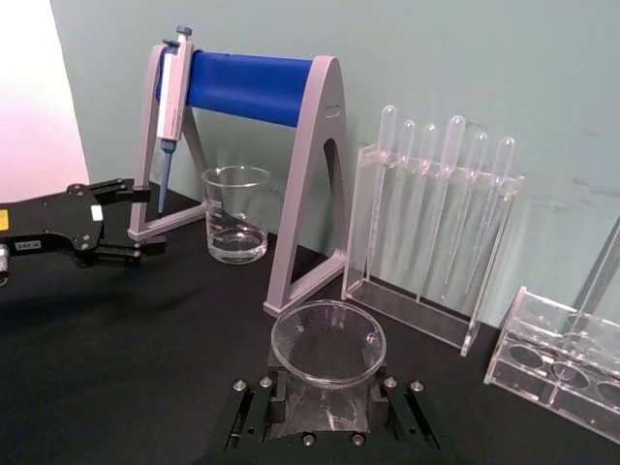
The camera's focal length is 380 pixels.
Seen from the camera, the spot at column 206, row 77 lies at a depth of 46.6 cm.
From the lens, the spot at column 180, row 207 is about 70.3 cm away.
In camera coordinates, the spot at column 577, row 444 has a depth of 30.9 cm.
From the camera's viewpoint, the closer of the spot at column 224, row 437 and the spot at column 492, row 436 is the spot at column 224, row 437.
In camera coordinates, the spot at column 544, row 95 has a depth of 34.1 cm.
